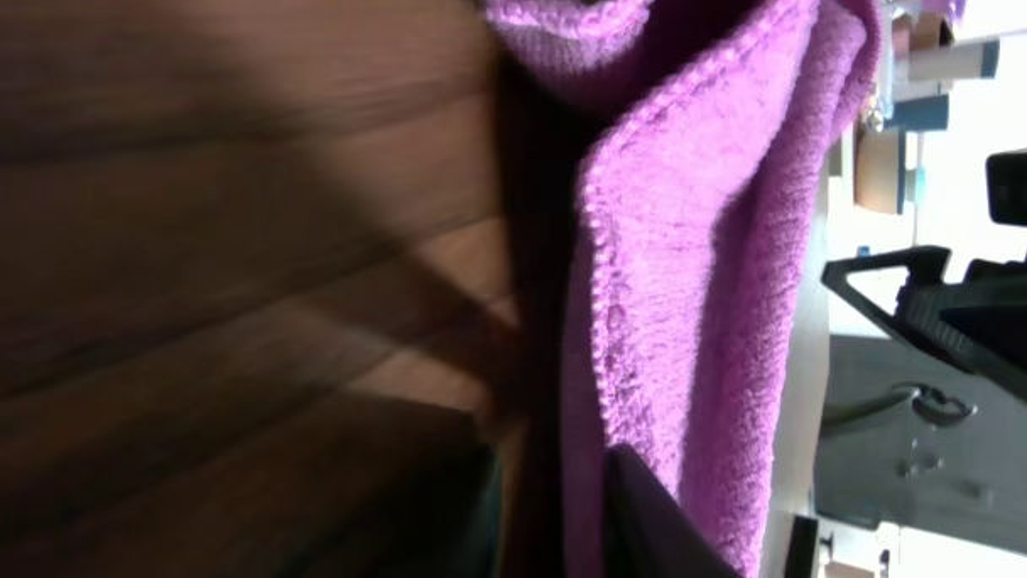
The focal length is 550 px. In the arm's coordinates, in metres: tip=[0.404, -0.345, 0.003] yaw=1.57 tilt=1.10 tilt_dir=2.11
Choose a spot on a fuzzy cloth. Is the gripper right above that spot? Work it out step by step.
Fuzzy cloth: at (681, 374)
Where the gripper would land: (489, 458)
Gap right in the image ≈ 0.096 m
Gap up in the image ≈ 0.003 m
Image right, in the arm's axes = (cos(yaw), sin(yaw)) = (cos(1.57), sin(1.57)) = (0.001, 1.000)
Image up, in the arm's axes = (-sin(yaw), cos(yaw)) = (-1.000, 0.001)
Move = gap right × image right + gap up × image up = 0.096 × (0.001, 1.000) + 0.003 × (-1.000, 0.001) = (-0.003, 0.096) m
New position = tip + move = (0.404, -0.345) + (-0.003, 0.096) = (0.401, -0.249) m
Distance to move = √((-0.003)² + 0.096²) = 0.096 m
Lined up (within 0.02 m)? 0.096 ≥ 0.02, so no
